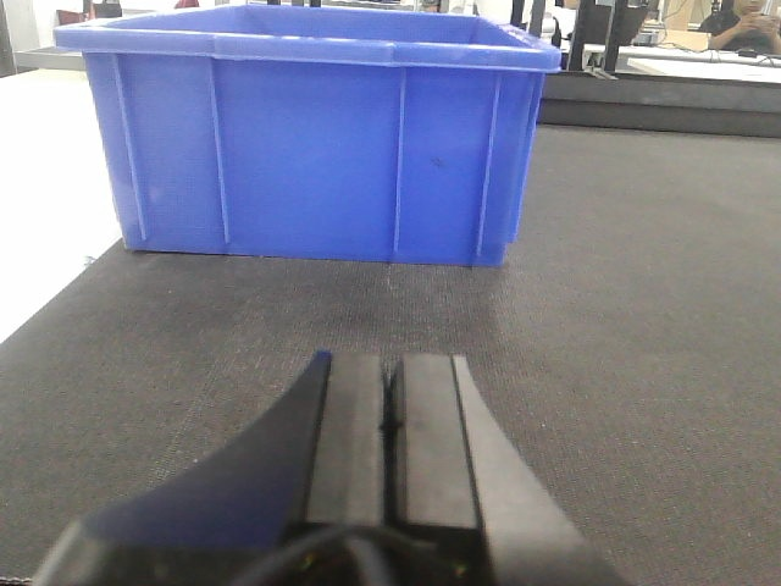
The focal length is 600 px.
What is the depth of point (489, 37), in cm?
63.9
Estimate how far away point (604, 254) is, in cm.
53.3
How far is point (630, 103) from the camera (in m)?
1.00
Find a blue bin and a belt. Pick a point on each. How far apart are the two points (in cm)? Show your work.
Blue bin: pixel (313, 147), depth ≈ 44.7 cm
Belt: pixel (633, 318), depth ≈ 43.0 cm
Difference in the image plane ≈ 26.1 cm
Depth difference = 44.7 − 43.0 = 1.7 cm
Distance = √(difference in the image plane² + depth difference²) = √(26.1² + 1.7²) = 26.2 cm
